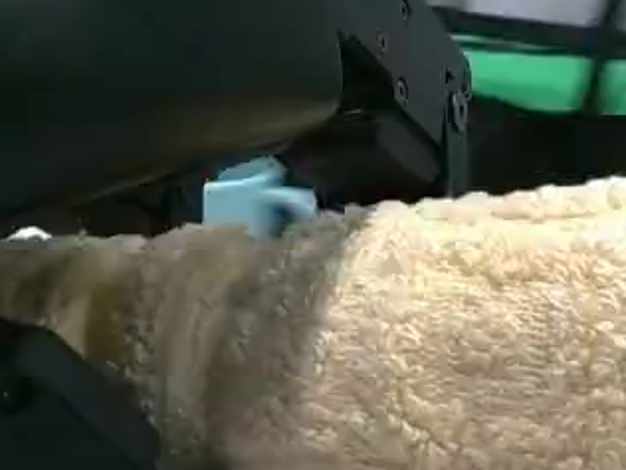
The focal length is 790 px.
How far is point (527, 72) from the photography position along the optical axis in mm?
788

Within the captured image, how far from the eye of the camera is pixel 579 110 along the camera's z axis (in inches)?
28.80

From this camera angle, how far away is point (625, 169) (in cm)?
72.7

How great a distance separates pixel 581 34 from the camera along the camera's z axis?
1108 millimetres

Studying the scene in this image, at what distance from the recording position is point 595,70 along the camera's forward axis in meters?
0.742

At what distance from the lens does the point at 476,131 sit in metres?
0.775

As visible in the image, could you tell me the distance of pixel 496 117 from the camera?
76.5 cm

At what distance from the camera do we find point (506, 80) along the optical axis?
771 millimetres
